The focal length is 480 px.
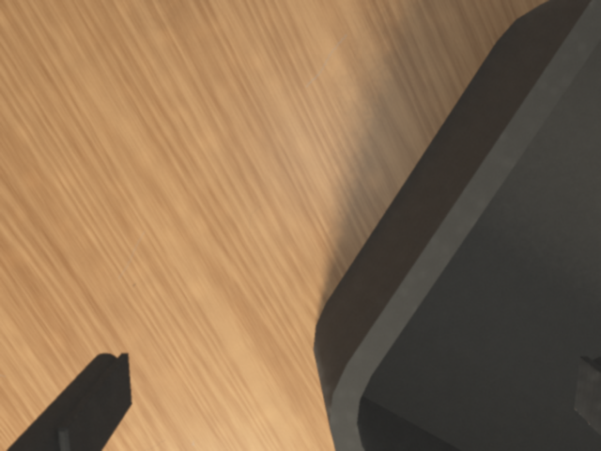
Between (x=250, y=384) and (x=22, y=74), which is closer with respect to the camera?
(x=22, y=74)

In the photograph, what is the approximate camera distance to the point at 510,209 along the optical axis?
15.5cm

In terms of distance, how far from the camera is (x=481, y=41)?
0.148 metres

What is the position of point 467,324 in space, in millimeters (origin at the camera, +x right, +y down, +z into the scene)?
(56, 33, 161)

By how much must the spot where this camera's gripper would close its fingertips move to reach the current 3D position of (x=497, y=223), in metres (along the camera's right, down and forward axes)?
(0.052, -0.036, 0.047)

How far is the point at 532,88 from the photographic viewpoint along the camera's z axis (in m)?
0.108

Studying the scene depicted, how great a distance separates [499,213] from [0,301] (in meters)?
0.161

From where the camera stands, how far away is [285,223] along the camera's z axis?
154 millimetres

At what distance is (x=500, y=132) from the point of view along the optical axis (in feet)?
0.362

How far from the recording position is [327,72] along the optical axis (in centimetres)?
14.6

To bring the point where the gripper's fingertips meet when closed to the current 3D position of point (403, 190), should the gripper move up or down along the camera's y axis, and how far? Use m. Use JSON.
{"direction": "up", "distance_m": 0.046}

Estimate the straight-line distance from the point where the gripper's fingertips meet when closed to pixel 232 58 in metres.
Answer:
0.097

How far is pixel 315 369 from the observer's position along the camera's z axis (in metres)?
0.164

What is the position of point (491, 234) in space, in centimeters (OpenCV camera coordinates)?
(6.2, 0.3, 15.6)

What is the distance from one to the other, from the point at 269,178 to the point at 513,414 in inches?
4.66

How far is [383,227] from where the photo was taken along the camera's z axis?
14.8 centimetres

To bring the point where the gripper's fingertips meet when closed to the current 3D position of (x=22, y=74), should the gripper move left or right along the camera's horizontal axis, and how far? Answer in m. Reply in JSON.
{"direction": "left", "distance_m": 0.093}

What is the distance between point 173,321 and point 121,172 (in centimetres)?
5.1

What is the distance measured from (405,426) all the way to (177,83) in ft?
0.433

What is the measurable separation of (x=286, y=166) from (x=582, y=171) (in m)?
0.095

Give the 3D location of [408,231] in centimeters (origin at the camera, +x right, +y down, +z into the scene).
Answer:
(2.9, 0.2, 12.8)

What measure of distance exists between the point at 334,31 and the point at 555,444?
16.1cm

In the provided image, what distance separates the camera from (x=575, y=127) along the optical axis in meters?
0.152
